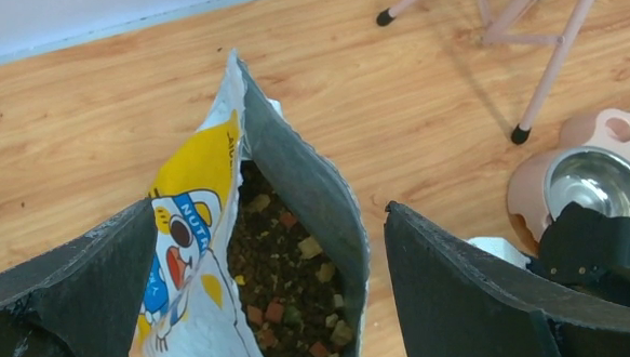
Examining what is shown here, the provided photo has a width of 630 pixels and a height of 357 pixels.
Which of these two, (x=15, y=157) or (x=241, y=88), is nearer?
(x=241, y=88)

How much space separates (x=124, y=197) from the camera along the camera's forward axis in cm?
54.4

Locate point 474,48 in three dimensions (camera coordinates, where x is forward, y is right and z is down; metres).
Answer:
(0.682, 0.228, -0.187)

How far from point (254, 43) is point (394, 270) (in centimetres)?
55.0

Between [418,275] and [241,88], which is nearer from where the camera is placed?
[418,275]

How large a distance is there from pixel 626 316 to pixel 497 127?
609mm

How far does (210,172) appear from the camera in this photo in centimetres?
32.7

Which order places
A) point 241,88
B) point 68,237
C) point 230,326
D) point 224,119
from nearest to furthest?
1. point 230,326
2. point 241,88
3. point 224,119
4. point 68,237

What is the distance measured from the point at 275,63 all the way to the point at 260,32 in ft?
0.174

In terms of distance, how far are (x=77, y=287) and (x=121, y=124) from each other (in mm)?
534

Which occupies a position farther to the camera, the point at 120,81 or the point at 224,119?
the point at 120,81

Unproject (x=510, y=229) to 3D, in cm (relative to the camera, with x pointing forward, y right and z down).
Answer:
(59.8, 23.8, 6.2)

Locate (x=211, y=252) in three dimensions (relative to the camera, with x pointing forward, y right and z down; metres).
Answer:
(0.265, -0.060, 0.042)

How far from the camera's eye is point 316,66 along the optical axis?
0.638m

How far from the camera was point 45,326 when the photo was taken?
0.074 m

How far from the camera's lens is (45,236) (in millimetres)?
516

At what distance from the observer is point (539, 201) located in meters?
0.567

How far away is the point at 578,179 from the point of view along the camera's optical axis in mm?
610

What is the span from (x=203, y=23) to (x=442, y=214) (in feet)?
1.347

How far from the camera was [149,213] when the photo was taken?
140 mm

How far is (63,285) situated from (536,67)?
72.5cm

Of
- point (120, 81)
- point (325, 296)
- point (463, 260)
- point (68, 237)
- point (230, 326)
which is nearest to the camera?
point (463, 260)

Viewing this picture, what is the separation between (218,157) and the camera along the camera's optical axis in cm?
32.2
